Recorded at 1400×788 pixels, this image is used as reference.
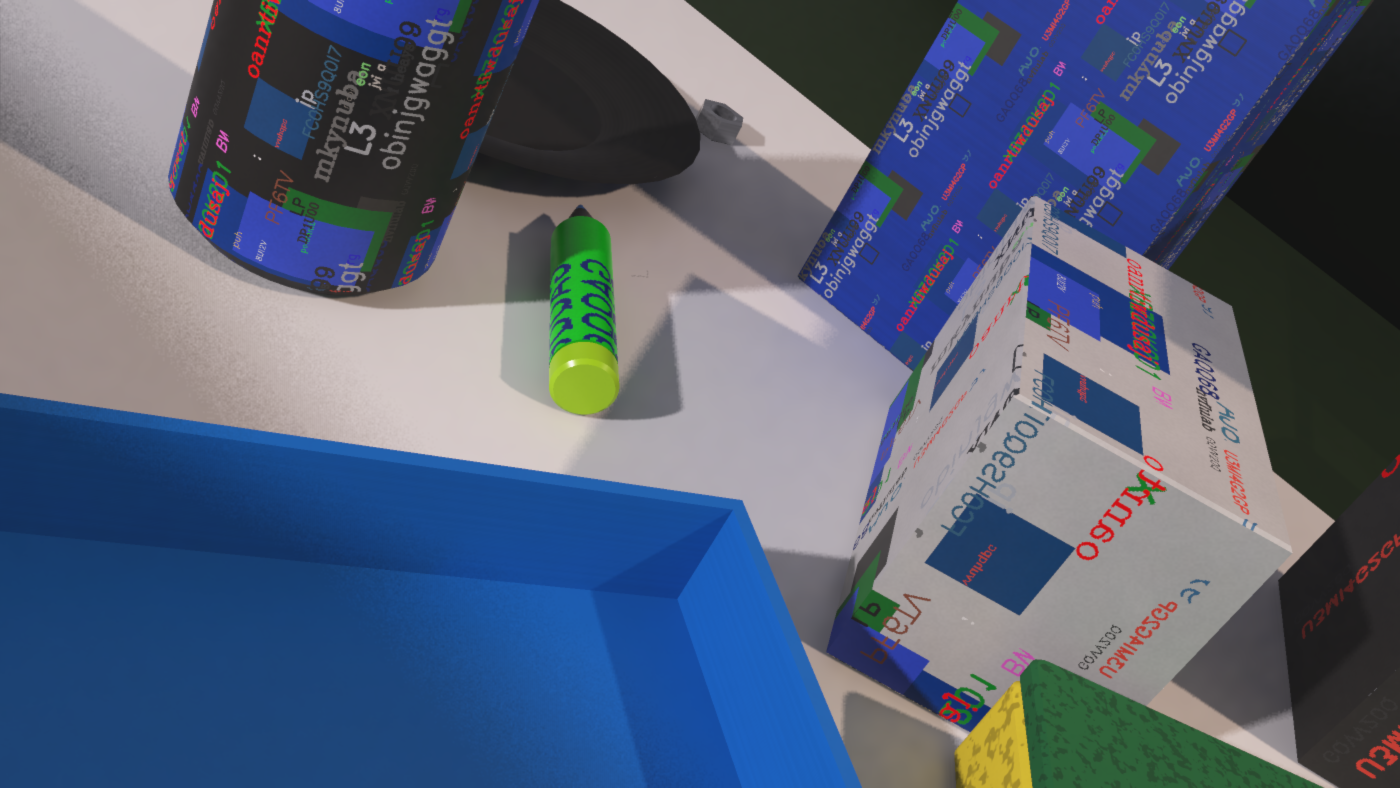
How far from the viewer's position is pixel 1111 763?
10.05 inches

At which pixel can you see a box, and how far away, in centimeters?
(1061, 482), 26.1 centimeters

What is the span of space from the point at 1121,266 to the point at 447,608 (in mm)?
193

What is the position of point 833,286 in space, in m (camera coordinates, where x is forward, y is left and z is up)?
(0.428, -0.043, 0.034)

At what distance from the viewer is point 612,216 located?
412 mm

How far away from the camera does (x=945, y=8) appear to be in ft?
13.516

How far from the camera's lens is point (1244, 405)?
0.993 ft

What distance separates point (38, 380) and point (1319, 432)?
2.811m

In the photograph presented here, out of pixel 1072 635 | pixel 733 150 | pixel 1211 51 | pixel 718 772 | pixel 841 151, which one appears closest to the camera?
pixel 718 772

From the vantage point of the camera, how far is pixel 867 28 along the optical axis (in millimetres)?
3552

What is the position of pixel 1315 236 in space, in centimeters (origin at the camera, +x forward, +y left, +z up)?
(368.9, -170.1, 43.5)

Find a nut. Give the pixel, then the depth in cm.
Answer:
(719, 122), 48.9 cm

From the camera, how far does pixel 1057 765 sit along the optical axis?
0.812ft

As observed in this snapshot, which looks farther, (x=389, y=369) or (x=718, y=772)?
(x=389, y=369)

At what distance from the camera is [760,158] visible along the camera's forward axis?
50.1cm

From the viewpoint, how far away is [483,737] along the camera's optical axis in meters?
0.233

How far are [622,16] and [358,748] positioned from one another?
399 millimetres

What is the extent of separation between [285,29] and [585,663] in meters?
0.142

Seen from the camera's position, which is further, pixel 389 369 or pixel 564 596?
pixel 389 369
